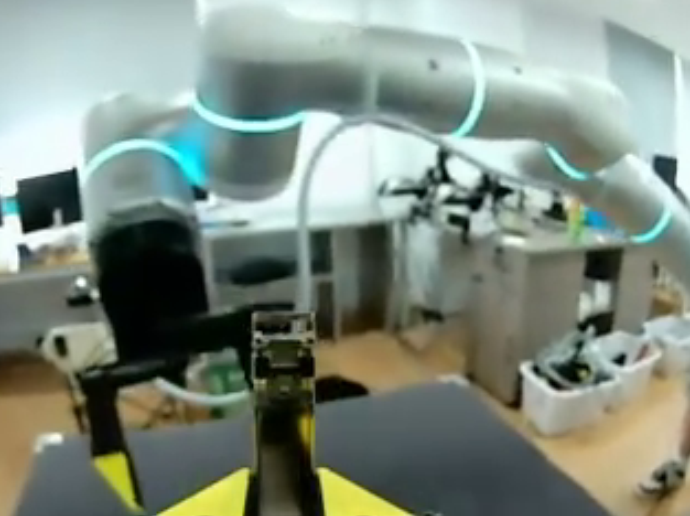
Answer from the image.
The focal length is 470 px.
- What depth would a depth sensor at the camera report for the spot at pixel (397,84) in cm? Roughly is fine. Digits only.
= 37
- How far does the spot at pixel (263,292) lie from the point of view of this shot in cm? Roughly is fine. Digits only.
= 259
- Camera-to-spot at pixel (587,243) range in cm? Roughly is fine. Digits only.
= 194
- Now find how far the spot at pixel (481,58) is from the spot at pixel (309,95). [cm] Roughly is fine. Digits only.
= 17
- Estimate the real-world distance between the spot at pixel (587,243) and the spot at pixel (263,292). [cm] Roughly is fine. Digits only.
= 173
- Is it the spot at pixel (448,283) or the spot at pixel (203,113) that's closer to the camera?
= spot at pixel (203,113)
